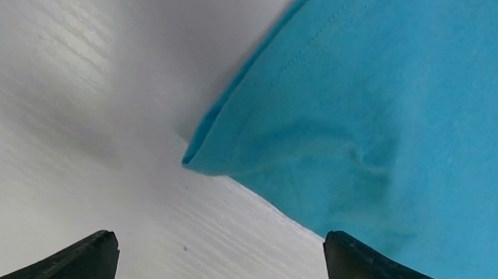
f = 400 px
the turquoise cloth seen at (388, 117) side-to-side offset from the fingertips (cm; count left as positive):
-7.0
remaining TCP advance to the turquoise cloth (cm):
4.8
